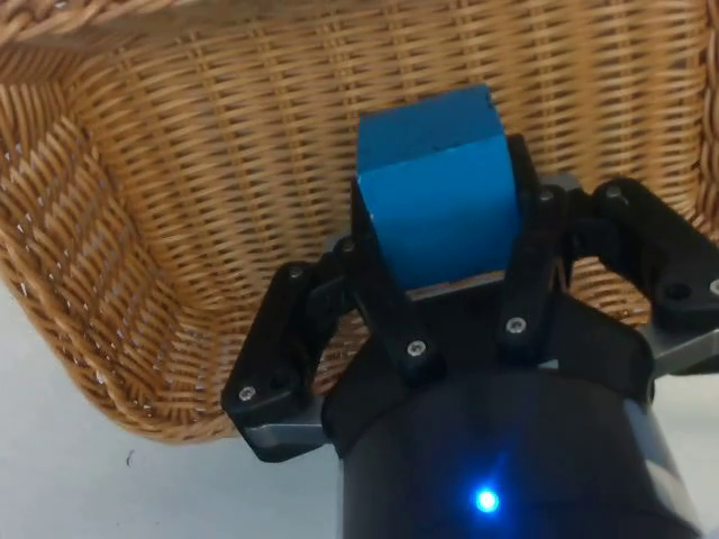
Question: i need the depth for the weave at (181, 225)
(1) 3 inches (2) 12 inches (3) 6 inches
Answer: 2

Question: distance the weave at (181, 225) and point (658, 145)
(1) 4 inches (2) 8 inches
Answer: 2

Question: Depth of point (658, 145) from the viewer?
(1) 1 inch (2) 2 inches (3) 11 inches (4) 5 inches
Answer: 3

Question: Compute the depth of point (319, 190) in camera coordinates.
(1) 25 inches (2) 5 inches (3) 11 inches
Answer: 3

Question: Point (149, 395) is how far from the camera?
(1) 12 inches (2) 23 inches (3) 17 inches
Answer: 1

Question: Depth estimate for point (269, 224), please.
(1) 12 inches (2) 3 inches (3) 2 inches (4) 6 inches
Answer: 1

